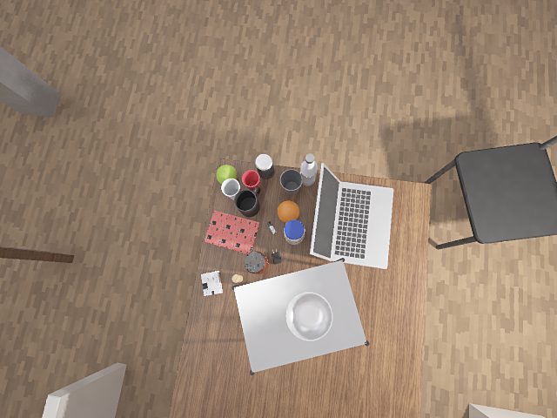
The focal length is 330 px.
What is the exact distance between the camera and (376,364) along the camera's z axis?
1.158m

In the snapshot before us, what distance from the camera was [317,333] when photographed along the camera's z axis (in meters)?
0.756

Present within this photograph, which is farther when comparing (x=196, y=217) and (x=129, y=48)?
(x=129, y=48)

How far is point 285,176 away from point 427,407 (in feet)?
4.897

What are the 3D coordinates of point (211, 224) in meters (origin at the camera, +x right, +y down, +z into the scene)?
(-0.264, 0.060, 1.279)

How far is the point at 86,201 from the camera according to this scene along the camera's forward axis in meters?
2.092

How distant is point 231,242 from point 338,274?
0.570m

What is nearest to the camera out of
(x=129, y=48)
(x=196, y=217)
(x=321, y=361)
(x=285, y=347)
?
(x=285, y=347)

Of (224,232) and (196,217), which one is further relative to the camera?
(196,217)

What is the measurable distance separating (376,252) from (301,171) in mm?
417

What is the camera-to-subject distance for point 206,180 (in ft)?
6.817

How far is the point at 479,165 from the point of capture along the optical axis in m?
1.534

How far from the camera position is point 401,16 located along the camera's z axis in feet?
7.393

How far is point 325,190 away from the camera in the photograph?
3.770ft

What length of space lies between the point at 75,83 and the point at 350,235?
221.1 centimetres

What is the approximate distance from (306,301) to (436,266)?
4.593 ft

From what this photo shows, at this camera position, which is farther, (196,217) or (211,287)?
(196,217)

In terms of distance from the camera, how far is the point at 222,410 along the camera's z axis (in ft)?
3.784

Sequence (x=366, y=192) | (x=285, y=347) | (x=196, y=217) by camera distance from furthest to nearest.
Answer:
(x=196, y=217) > (x=366, y=192) > (x=285, y=347)

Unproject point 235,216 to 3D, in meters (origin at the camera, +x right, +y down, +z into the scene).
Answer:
(-0.169, 0.029, 1.280)

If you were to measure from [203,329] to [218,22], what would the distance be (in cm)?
209.6

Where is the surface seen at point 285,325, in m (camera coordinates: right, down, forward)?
(0.016, 0.276, 0.778)

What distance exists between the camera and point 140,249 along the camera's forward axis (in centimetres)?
200.7
